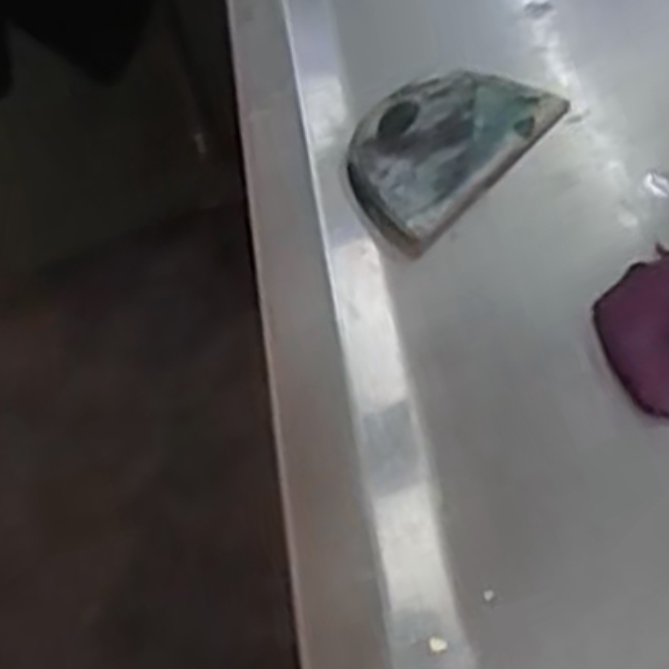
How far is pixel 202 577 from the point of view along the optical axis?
3.440 feet

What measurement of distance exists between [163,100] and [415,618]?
3.833 ft

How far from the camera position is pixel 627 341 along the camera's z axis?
16.24 inches

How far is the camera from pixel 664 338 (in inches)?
15.94

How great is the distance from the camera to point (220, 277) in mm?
1244

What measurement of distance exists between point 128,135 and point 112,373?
37.4 cm

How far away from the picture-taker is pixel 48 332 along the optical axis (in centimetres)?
128.0

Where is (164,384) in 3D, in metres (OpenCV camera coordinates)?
(-0.143, 0.040, 1.146)

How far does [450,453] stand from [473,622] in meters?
0.054

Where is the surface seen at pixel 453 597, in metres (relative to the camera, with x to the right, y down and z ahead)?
(0.033, 0.071, 0.368)

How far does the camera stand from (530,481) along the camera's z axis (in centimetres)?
39.0

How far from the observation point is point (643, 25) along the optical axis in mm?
526

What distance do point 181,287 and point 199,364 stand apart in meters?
0.140

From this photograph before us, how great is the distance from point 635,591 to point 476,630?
0.145 feet

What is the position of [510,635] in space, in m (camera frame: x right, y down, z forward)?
(0.048, 0.079, 0.361)

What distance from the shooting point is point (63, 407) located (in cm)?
117.0

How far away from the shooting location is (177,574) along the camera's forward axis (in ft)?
3.474

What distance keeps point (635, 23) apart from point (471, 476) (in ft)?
0.762
